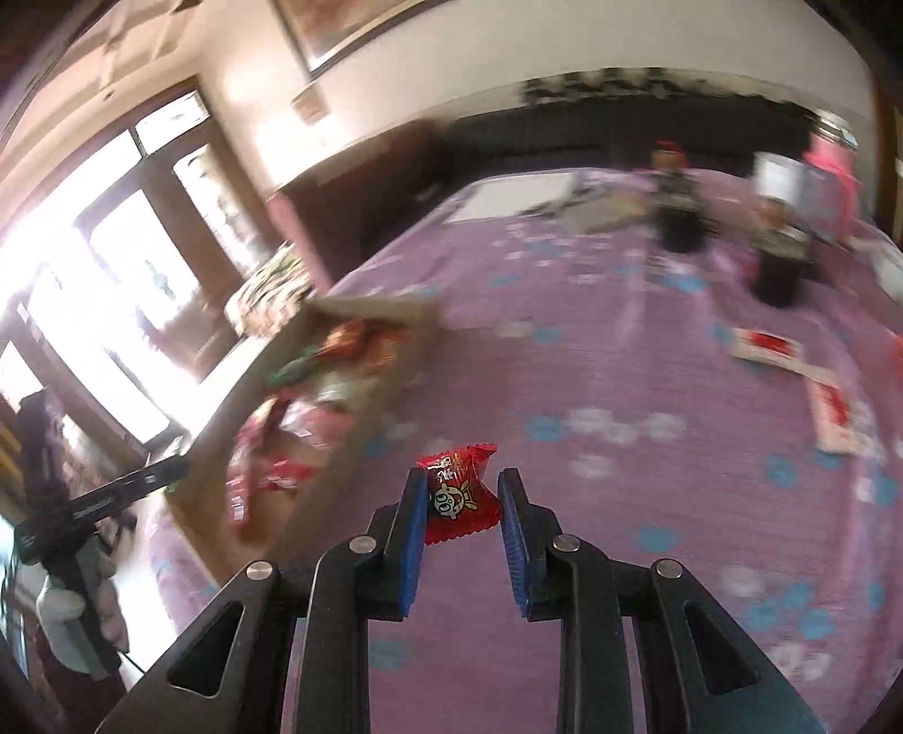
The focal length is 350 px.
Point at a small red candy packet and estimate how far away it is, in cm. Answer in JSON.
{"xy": [462, 506], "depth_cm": 11.4}
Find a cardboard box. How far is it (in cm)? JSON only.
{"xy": [196, 500], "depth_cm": 28.8}
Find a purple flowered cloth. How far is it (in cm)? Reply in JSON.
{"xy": [603, 380], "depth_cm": 23.5}
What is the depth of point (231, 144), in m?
2.109
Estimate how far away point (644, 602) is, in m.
0.061
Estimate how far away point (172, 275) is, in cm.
207.2
